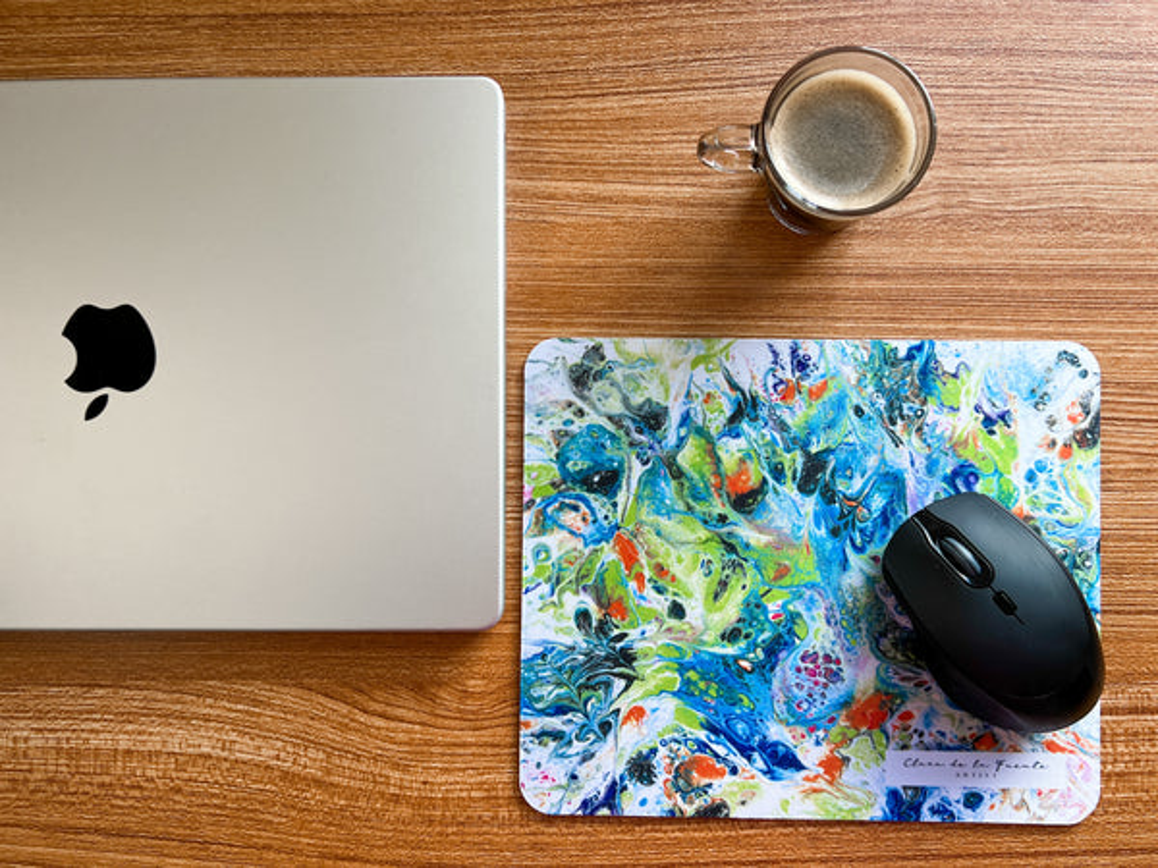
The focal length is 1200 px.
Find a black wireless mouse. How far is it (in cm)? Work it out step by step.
Pixel: (996, 614)
Edges: (919, 512), (1074, 722)
Size in pixels = √((1074 - 919)² + (722 - 512)²) = 261 px
Real size ≈ 9.9 cm
Depth = focal length × real size / size in pixels = 1200 × 9.9 / 261 = 45.5 cm
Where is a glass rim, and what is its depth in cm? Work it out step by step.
Pixel: (784, 89)
Edges: (784, 193), (909, 70)
Size in pixels = √((909 - 784)² + (193 - 70)²) = 175 px
Real size ≈ 6.7 cm
Depth = focal length × real size / size in pixels = 1200 × 6.7 / 175 = 45.9 cm
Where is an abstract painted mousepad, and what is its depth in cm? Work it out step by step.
Pixel: (780, 571)
Edges: (525, 629), (1099, 508)
Size in pixels = √((1099 - 525)² + (629 - 508)²) = 587 px
Real size ≈ 23.9 cm
Depth = focal length × real size / size in pixels = 1200 × 23.9 / 587 = 48.9 cm
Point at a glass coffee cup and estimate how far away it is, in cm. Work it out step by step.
Pixel: (834, 139)
Edges: (705, 164), (931, 103)
Size in pixels = √((931 - 705)² + (164 - 103)²) = 234 px
Real size ≈ 9.0 cm
Depth = focal length × real size / size in pixels = 1200 × 9.0 / 234 = 46.2 cm
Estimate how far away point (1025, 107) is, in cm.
49.4
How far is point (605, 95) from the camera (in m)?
0.497
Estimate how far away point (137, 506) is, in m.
0.464
